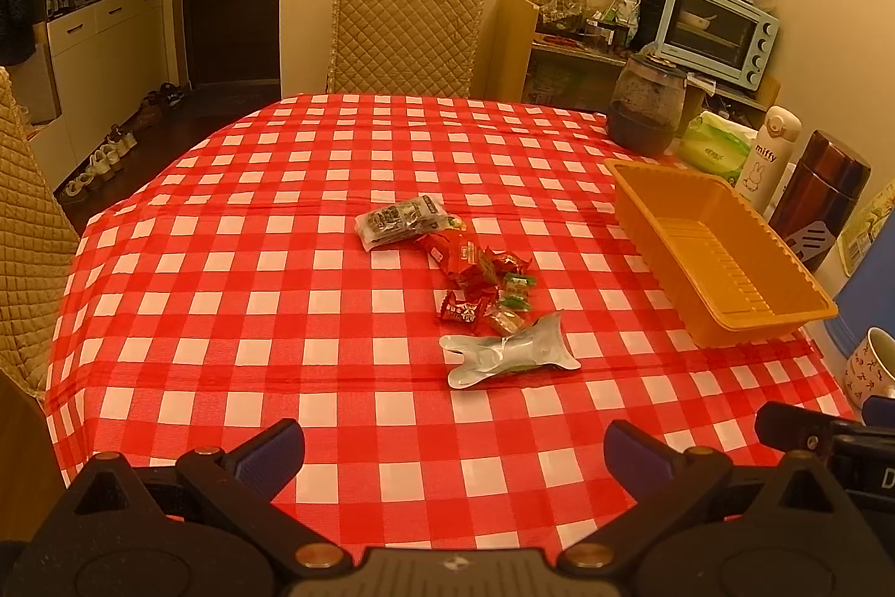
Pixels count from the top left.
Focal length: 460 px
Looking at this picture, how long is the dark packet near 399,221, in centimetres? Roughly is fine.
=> I'd say 9 cm.
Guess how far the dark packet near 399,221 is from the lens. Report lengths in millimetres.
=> About 437 mm from the camera.
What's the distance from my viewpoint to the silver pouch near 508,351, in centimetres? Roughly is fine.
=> The silver pouch near 508,351 sits about 34 cm away.
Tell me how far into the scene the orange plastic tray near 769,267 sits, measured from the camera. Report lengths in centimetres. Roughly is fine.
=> 47 cm or so.
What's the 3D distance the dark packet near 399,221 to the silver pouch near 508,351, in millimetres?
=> I'd say 176 mm.
